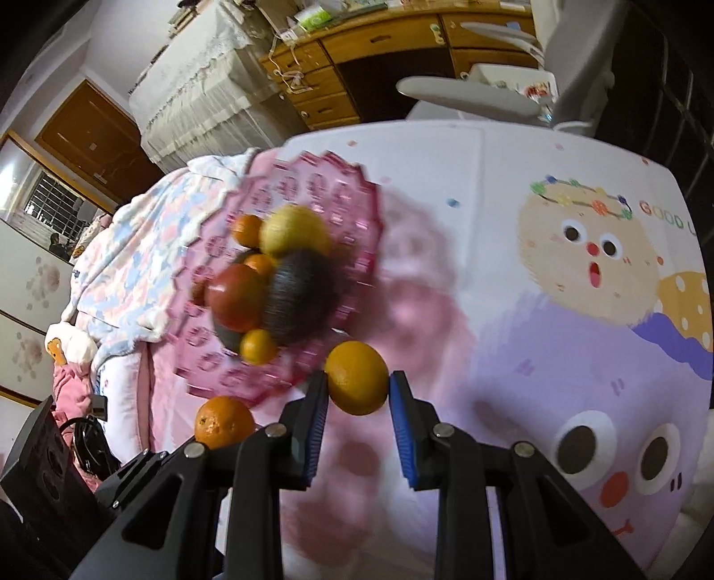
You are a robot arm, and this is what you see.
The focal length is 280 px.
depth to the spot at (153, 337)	0.555 m
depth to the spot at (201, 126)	1.178 m
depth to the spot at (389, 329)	0.235 m
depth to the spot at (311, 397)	0.100 m
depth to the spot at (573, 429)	0.147 m
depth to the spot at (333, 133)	0.382 m
